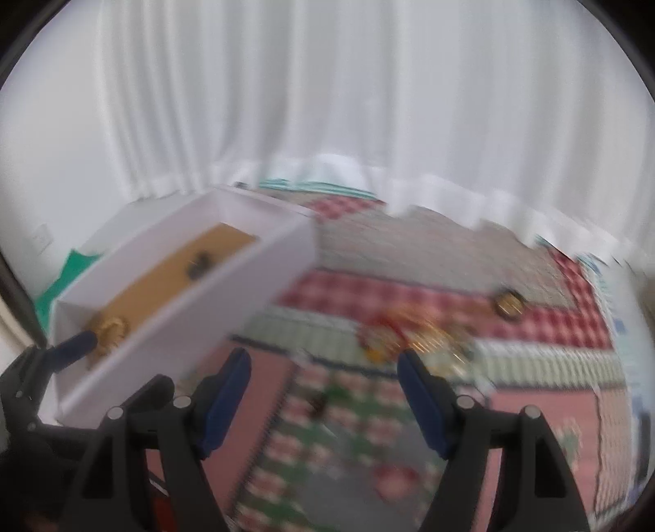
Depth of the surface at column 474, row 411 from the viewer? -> approximately 6.5 cm
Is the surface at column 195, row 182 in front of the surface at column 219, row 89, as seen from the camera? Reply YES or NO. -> NO
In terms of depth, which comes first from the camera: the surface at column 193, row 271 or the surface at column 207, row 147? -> the surface at column 193, row 271
